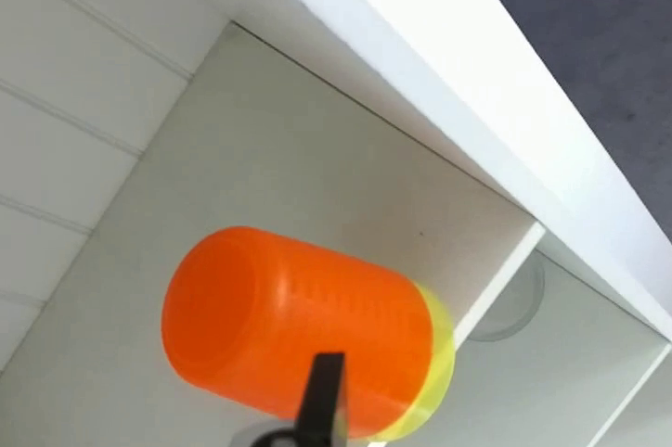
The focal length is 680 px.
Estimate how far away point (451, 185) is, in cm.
31.9
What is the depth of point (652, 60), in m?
2.107
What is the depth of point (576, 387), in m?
0.526
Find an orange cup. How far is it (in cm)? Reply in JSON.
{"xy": [275, 301], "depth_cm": 22.0}
